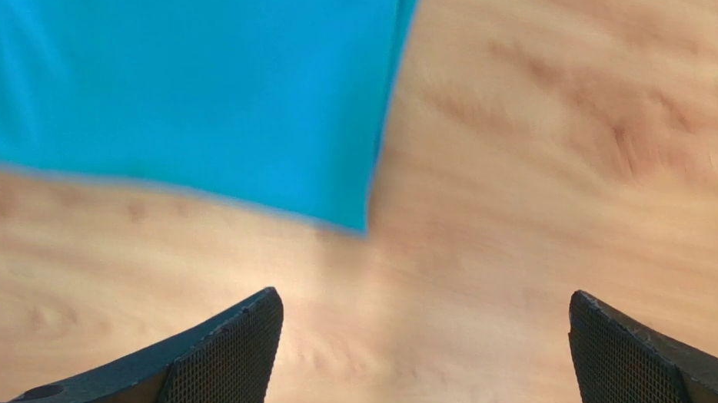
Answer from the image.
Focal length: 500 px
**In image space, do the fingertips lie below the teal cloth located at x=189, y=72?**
Yes.

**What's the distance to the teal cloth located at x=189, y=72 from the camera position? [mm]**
The distance from the camera to the teal cloth comes out to 254 millimetres.

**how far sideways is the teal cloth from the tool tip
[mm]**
I need to move sideways to line up with the teal cloth, and the move is 122 millimetres left.

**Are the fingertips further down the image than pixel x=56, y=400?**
No.

